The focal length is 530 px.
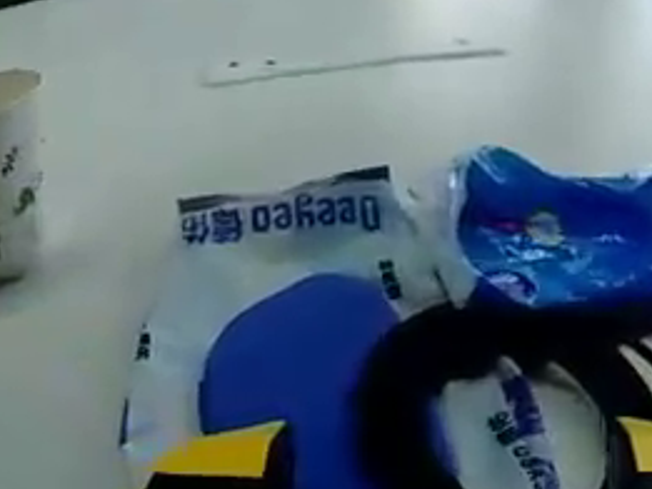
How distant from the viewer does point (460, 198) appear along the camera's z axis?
197mm

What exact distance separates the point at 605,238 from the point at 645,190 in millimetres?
36

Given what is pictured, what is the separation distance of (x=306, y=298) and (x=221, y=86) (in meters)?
0.26

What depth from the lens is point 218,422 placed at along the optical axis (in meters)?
0.16

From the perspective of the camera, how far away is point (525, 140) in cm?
32.6

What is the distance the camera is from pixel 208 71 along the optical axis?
0.43 metres

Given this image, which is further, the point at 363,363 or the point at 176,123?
the point at 176,123

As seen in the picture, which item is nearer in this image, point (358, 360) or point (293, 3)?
point (358, 360)

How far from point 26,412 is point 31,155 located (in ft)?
0.36

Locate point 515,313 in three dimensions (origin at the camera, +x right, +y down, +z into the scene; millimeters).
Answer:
(65, 25, 175)

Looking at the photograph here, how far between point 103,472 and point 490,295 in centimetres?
14.6

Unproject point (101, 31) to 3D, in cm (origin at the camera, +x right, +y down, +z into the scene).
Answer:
(-28.2, -24.5, 56.1)

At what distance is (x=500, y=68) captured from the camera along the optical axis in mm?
436

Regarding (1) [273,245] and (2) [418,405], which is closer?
(2) [418,405]

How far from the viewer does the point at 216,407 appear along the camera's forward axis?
0.527ft

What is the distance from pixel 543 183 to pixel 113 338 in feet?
0.63

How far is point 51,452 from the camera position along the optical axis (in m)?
0.16

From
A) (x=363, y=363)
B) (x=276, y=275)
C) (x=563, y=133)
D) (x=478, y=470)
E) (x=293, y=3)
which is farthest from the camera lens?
(x=293, y=3)

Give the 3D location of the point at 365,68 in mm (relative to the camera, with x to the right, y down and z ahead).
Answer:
(31, -147, 426)

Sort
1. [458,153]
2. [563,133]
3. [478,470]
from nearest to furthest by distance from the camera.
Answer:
[478,470], [458,153], [563,133]

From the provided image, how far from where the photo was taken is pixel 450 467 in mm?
147

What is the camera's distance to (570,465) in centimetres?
14.9

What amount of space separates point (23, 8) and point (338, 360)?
2.923 ft
